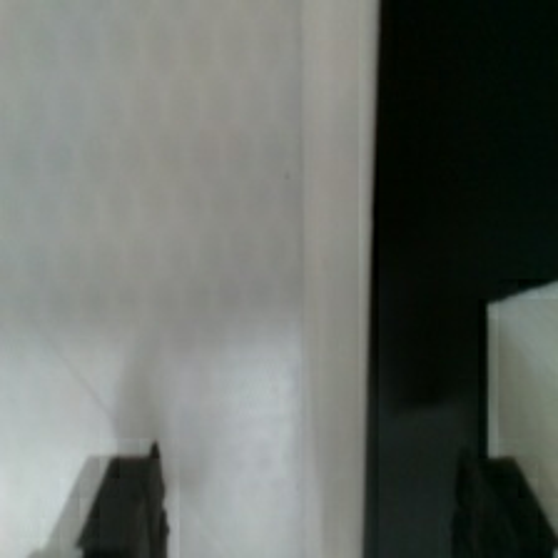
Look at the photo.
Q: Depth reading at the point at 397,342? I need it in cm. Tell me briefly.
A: Close to 8.9cm.
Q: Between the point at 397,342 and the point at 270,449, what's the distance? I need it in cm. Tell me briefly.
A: ~3.4cm
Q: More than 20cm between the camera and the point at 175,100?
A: no
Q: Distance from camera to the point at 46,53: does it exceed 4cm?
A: yes
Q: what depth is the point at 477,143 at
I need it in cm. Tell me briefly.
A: Close to 8.7cm.
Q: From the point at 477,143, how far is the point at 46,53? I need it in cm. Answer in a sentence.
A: That's roughly 9.0cm.
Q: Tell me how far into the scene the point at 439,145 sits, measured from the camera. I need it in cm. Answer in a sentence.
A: It's roughly 8.7cm from the lens.
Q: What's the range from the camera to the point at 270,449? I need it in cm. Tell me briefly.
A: About 9.6cm from the camera.
